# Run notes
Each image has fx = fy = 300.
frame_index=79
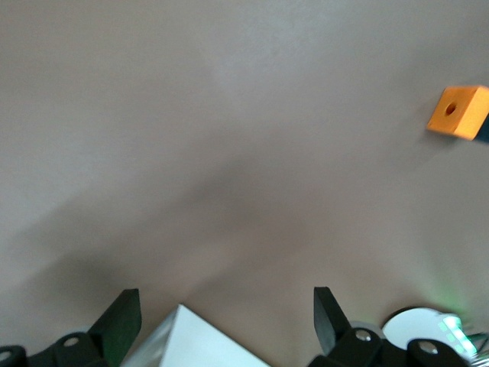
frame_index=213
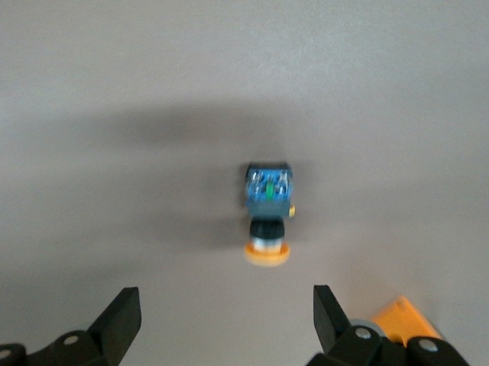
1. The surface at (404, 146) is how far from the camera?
approx. 24.1cm
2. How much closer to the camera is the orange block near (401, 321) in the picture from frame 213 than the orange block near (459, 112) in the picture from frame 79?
17.9cm
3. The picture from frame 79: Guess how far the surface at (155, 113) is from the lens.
approx. 50.5cm
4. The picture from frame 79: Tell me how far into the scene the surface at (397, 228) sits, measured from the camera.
approx. 57.1cm
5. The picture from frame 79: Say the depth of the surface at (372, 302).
approx. 62.3cm
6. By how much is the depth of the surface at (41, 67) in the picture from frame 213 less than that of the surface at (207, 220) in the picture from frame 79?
34.4cm
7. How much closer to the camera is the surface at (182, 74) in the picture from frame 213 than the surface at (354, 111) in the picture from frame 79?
28.0cm
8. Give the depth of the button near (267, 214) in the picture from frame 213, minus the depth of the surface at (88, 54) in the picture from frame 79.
-24.7cm
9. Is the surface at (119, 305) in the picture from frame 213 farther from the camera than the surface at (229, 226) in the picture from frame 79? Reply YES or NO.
NO
